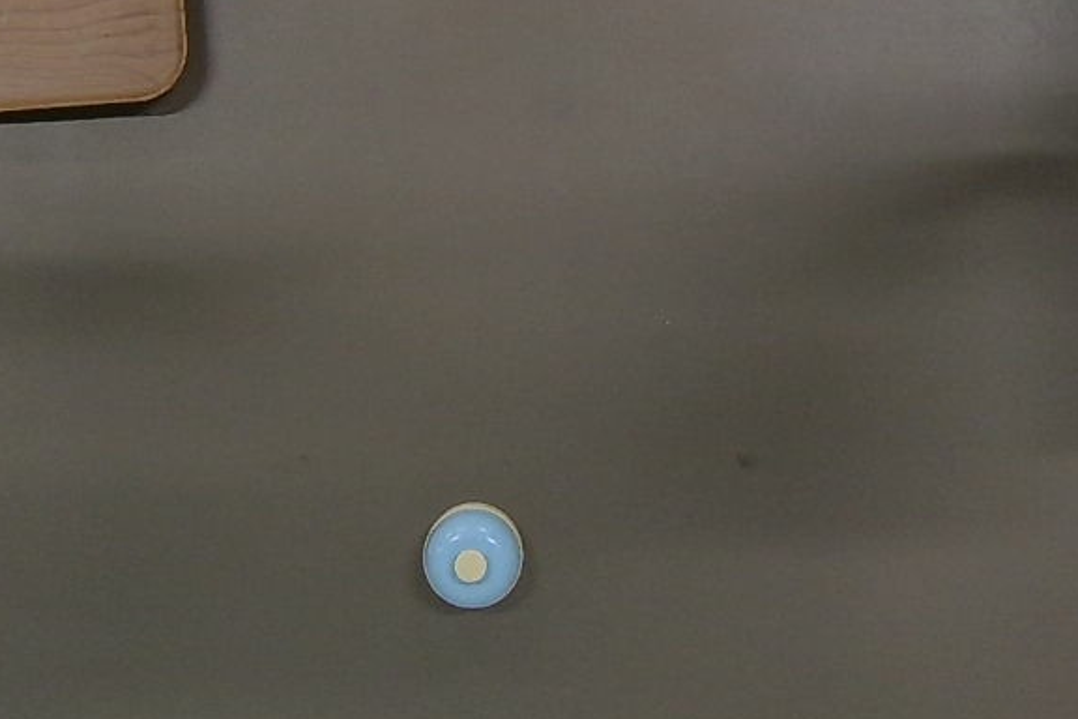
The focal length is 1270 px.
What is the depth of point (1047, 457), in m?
0.839
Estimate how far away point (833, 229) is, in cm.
84.9
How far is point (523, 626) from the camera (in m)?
0.825
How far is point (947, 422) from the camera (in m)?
0.842
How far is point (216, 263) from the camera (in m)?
0.848
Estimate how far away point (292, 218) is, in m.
0.849
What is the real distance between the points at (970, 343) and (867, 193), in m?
0.120
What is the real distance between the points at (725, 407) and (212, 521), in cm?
34.5
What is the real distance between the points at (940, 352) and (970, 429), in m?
0.053
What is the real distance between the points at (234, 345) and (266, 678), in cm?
21.4
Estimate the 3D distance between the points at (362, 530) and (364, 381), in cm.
9.7
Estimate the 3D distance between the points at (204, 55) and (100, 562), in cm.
33.9
